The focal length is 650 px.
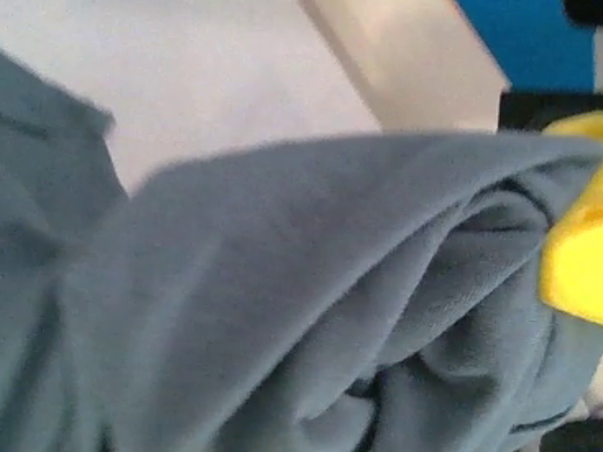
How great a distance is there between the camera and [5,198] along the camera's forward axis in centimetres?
34.6

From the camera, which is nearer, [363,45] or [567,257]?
[567,257]

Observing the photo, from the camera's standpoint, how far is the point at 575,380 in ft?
0.526

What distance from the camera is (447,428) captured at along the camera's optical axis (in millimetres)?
136

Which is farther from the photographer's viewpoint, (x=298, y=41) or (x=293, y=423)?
(x=298, y=41)

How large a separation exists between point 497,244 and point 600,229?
0.020 m

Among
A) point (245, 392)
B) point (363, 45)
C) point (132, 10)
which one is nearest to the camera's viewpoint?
point (245, 392)

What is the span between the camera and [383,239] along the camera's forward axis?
12.5 cm

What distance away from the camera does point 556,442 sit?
0.451 meters

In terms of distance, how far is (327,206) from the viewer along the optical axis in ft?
0.450

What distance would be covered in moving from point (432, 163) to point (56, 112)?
1.168 ft

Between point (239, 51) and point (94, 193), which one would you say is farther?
point (239, 51)

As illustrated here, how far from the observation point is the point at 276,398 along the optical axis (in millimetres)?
127

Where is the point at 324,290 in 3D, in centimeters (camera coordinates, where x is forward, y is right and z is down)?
(12.4, 0.4, 1.2)

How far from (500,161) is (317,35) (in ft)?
2.140

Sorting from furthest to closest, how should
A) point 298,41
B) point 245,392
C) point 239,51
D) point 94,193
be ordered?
1. point 298,41
2. point 239,51
3. point 94,193
4. point 245,392

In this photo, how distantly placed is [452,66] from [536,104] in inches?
22.90

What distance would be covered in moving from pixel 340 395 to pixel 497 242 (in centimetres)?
4.5

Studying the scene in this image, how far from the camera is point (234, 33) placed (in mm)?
633

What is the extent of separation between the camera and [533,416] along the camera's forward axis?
0.160 meters

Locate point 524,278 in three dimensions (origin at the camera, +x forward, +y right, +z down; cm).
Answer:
(13.1, 4.5, 1.1)

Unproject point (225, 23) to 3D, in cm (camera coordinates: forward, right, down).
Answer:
(63.2, -7.3, -19.4)

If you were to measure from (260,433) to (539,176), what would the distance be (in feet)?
0.259
